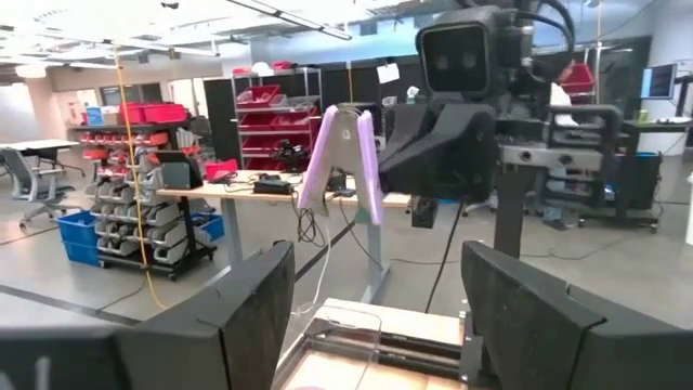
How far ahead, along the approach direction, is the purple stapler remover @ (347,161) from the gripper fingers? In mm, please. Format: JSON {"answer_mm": 55}
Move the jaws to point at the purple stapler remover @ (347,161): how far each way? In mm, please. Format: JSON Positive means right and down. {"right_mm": -11, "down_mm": -17}
